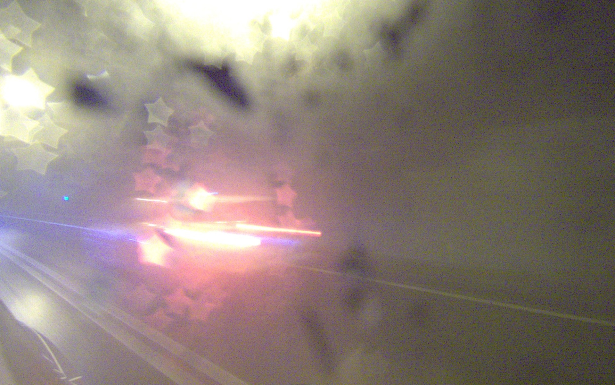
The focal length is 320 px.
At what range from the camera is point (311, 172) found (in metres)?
8.65

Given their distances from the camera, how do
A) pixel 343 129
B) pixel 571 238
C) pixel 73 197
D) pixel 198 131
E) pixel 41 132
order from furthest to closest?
1. pixel 73 197
2. pixel 41 132
3. pixel 198 131
4. pixel 343 129
5. pixel 571 238

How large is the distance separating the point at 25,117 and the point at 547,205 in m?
17.1

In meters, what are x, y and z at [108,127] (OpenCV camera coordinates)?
(-8.82, -2.80, 14.51)

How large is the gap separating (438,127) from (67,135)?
18.8 m

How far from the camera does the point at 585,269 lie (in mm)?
4845

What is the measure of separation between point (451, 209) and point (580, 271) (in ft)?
6.85

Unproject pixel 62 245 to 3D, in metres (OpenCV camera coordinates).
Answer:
(-7.85, 1.71, 10.47)

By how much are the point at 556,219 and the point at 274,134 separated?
22.2 ft

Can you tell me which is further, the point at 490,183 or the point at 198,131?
the point at 198,131

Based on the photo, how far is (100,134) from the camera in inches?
660

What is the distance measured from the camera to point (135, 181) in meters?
21.5

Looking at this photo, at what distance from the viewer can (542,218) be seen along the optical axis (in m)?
5.29

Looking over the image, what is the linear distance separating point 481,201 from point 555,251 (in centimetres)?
131

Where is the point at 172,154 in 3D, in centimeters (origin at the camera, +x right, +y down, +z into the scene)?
(-541, -148, 1330)

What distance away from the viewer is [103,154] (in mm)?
22731

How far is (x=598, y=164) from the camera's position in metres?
4.89

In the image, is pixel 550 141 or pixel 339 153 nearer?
pixel 550 141

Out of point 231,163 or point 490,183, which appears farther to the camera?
point 231,163

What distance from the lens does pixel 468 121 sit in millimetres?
6067

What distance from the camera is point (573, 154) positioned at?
507 centimetres

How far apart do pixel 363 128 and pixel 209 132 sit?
6.14 m

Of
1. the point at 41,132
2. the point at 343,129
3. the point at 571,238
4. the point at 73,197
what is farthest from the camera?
the point at 73,197
